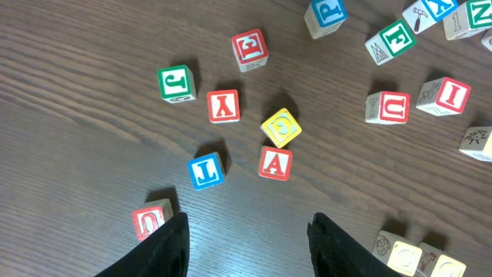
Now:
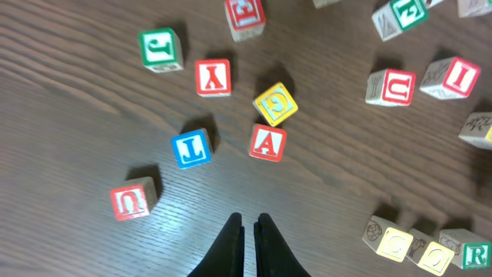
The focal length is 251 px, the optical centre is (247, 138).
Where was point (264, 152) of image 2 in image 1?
[272, 172]
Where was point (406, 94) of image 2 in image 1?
[402, 113]
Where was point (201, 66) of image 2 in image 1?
[212, 97]
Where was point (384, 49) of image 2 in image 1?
[379, 72]
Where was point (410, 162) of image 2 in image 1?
[413, 177]
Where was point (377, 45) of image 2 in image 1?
[372, 69]
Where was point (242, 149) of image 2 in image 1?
[252, 170]
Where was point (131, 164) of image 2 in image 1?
[150, 187]
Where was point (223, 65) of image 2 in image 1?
[232, 94]
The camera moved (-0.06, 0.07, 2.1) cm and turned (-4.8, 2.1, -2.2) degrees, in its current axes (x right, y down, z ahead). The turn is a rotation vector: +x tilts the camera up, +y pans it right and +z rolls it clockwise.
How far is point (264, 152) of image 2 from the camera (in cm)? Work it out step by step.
In image 1: (272, 172)
Lens distortion: small
Without the rotation = (272, 172) rotated by (4.8, -2.1, 2.2) degrees = (262, 151)
Disparity in x = 262 − 264 = -2 px, too small to triangulate
Depth by eye ≈ 23.1 cm
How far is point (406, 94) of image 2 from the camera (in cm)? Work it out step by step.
In image 1: (402, 113)
Lens distortion: small
Without the rotation = (402, 113) rotated by (4.8, -2.1, 2.2) degrees = (392, 98)
Disparity in x = 392 − 406 = -14 px
Pixels from centre = 392 − 247 = 145 px
Depth = (focal length × move right − pixels from centre × move ahead) ÷ disparity = (251 × (-0.06) − 145 × 2.1) ÷ (-14) = (-15.06 − 304.5) ÷ (-14) = -319.56 ÷ (-14) = 22.8 cm
